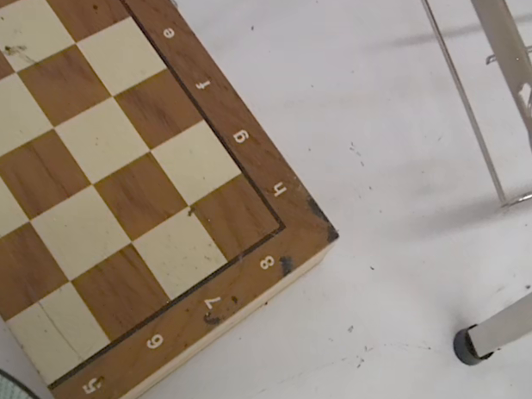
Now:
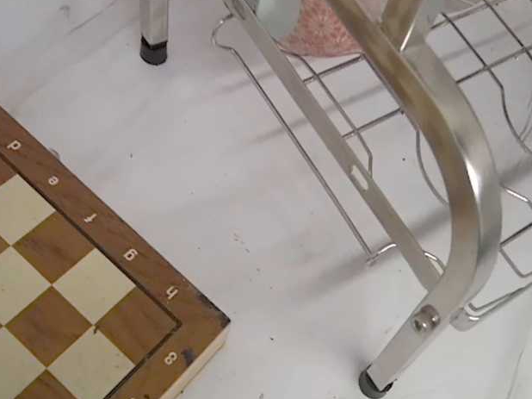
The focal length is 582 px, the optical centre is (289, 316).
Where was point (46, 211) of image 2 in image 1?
[155, 66]
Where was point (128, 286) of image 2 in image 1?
[233, 171]
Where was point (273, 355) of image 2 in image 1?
[371, 287]
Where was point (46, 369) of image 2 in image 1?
[131, 243]
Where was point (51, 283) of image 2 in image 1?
[150, 149]
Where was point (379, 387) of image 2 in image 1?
[478, 352]
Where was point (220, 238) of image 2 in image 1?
[335, 143]
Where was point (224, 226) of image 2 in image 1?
[341, 131]
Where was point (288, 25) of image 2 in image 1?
out of view
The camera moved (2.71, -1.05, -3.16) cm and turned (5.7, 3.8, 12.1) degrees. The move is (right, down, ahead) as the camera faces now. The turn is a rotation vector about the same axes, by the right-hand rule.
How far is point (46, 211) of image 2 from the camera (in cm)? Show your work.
Same point in image 1: (155, 66)
Lens distortion: small, but non-square pixels can throw off triangulation
Depth by eye ≈ 26.9 cm
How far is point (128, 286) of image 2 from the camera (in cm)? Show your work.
Same point in image 1: (233, 171)
Lens distortion: small, but non-square pixels can throw off triangulation
Depth by eye ≈ 26.4 cm
